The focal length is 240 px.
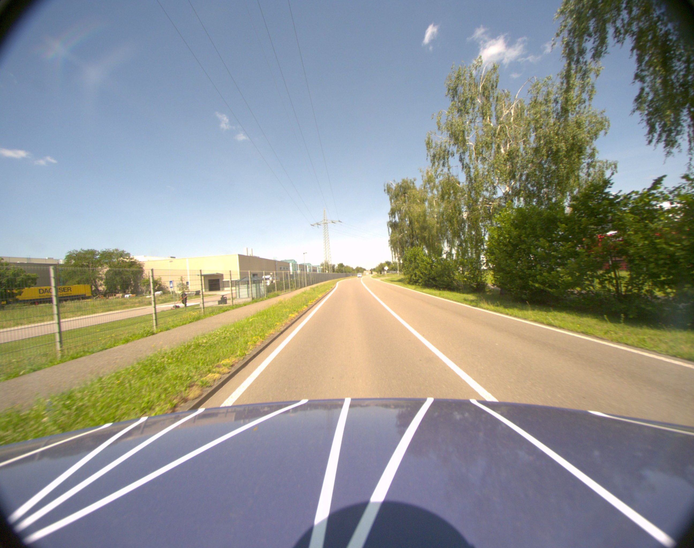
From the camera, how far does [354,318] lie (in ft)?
29.9

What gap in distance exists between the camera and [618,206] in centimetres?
705

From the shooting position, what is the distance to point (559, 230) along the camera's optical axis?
28.2ft

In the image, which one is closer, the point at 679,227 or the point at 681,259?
the point at 681,259

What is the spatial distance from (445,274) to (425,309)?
9.27 m

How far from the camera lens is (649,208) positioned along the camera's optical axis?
5.80 m

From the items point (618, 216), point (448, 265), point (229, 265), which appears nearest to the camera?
point (618, 216)

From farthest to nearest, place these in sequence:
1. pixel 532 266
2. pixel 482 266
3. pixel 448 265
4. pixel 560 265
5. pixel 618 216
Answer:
pixel 448 265, pixel 482 266, pixel 532 266, pixel 560 265, pixel 618 216

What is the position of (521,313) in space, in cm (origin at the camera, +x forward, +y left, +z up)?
(854, -606, -128)

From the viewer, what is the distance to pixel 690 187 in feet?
19.7

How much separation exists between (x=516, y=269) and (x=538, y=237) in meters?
1.44

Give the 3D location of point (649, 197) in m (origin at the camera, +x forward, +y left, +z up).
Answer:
(6.08, -7.50, 1.97)

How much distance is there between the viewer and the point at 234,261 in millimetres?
71057

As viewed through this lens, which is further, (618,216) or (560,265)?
(560,265)

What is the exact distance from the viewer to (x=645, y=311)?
6.05 metres

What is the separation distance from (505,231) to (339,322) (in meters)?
7.92

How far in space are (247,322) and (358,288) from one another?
17.3 metres

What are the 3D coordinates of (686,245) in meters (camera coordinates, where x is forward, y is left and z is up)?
(4.94, -6.86, 0.63)

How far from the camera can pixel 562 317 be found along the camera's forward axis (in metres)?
7.64

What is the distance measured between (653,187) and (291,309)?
38.5 feet

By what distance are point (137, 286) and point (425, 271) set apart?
19.2m

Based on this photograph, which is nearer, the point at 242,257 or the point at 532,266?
the point at 532,266

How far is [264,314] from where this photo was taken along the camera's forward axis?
994 cm
